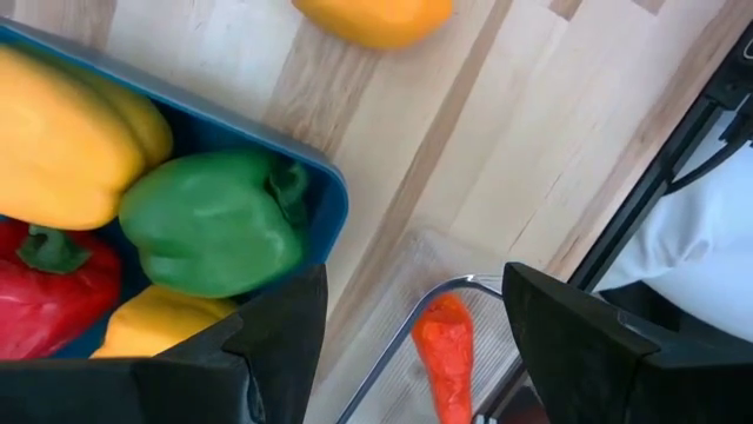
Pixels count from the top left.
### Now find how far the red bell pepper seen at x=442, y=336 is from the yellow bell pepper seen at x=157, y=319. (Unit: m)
0.167

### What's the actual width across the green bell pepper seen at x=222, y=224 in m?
0.083

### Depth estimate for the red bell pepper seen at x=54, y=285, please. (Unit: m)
0.187

